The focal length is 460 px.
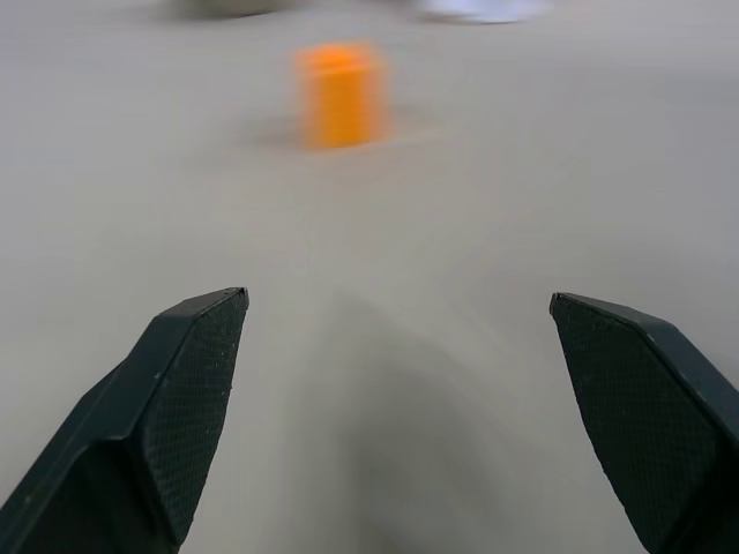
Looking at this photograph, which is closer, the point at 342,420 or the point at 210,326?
the point at 210,326

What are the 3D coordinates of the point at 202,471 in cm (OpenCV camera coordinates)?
(-2.7, 3.2, 7.4)

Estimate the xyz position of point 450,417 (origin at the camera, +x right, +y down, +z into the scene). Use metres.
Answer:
(0.020, 0.034, 0.110)

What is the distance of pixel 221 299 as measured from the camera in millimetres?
89

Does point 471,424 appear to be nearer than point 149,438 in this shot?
No

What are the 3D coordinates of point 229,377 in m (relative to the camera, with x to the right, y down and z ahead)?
(-0.028, 0.020, 0.089)

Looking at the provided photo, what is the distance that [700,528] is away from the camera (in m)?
0.060

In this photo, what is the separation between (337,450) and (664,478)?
67 mm

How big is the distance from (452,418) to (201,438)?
0.197 ft

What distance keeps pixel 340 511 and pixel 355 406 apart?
0.088ft

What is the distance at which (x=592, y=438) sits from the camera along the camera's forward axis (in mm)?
82

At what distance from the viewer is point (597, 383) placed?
8.3cm

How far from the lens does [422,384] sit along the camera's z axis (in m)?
0.120

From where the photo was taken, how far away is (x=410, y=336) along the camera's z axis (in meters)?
0.134

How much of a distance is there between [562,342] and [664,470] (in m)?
0.035

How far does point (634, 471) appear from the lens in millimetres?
71

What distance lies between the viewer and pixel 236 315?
0.096 m

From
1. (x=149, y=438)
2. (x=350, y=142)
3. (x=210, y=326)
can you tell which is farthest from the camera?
(x=350, y=142)

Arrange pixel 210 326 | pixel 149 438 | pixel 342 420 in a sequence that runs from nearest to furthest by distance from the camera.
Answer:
1. pixel 149 438
2. pixel 210 326
3. pixel 342 420

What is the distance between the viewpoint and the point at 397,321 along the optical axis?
0.139 meters

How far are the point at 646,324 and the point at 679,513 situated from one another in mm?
28

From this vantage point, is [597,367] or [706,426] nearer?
[706,426]

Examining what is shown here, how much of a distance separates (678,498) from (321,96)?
8.22 inches
